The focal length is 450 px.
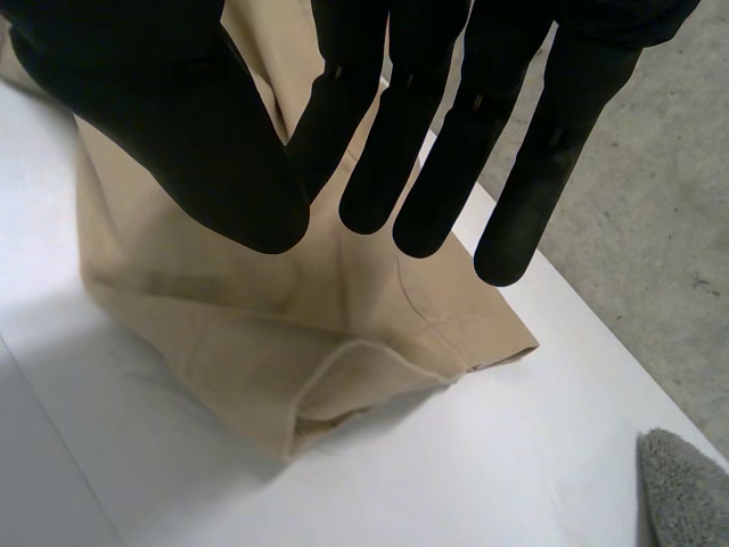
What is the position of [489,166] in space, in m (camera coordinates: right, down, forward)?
(0.165, -0.132, 0.576)

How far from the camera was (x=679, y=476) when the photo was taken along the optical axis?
0.284 metres

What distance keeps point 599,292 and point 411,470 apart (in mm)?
450

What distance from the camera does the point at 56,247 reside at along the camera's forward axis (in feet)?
0.485

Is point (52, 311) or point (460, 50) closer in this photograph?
point (52, 311)

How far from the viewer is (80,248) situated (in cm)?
15.3

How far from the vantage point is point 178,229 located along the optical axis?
6.77 inches

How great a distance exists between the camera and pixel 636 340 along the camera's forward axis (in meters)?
0.531

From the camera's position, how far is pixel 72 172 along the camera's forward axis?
0.564 ft

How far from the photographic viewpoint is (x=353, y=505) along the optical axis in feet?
0.512

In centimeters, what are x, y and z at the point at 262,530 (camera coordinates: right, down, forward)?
(-2.9, 7.7, 13.1)

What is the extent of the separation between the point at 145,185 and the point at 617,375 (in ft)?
1.468

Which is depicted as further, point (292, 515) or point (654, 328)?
point (654, 328)

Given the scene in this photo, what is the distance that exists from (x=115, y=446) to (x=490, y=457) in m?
0.170

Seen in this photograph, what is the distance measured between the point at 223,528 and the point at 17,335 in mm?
79

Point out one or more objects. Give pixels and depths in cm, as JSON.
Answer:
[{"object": "grey cloth", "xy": [684, 491], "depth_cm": 26.9}]

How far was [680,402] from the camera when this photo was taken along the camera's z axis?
52.0 centimetres

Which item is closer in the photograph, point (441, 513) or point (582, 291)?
point (441, 513)
